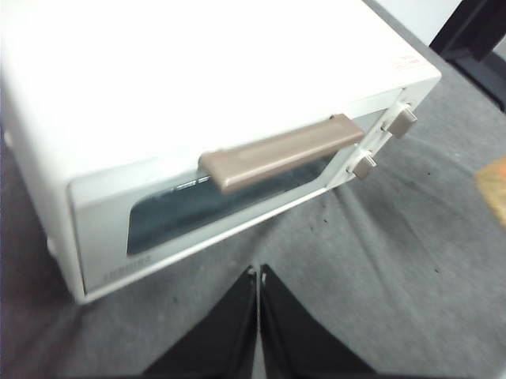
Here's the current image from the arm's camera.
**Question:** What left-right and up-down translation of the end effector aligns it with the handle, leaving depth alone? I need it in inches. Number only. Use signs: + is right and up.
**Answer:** (0.6, 0.4)

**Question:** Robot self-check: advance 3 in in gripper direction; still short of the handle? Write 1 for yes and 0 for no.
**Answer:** 1

